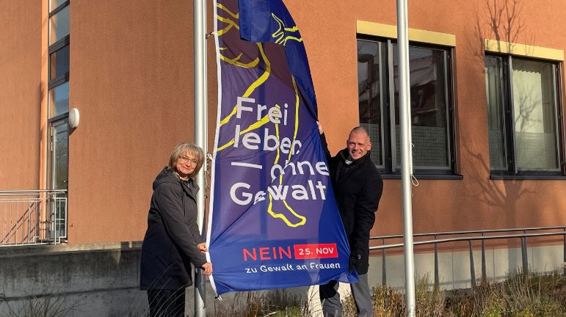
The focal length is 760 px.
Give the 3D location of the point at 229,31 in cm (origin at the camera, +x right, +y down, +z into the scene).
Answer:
(-39, -93, 557)

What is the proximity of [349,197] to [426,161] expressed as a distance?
4715mm

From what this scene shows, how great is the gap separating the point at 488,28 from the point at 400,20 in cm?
527

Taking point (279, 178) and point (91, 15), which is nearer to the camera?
point (279, 178)

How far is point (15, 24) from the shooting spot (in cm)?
1792

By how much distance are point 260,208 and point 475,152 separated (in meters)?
6.21

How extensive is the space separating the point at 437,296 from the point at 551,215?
4911 mm

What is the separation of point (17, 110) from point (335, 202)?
511 inches

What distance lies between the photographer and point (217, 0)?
5498mm

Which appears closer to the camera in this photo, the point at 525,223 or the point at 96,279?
the point at 96,279

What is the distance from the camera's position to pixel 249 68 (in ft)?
18.6

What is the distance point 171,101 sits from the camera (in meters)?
10.5

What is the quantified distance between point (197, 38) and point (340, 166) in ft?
5.61

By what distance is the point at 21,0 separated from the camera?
1750 centimetres

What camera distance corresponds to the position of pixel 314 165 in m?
6.02

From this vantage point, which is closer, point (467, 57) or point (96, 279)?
point (96, 279)

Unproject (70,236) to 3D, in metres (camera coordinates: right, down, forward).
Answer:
(-3.78, 1.39, 13.55)

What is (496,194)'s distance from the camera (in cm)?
1120

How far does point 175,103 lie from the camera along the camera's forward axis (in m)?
10.4

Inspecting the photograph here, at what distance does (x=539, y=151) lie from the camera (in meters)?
12.1

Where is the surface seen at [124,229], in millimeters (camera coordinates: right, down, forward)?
(-2408, 1075, 11593)

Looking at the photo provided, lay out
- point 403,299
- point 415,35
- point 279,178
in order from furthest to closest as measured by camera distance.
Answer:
point 415,35
point 403,299
point 279,178

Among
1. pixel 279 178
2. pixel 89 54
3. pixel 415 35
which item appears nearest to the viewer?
pixel 279 178
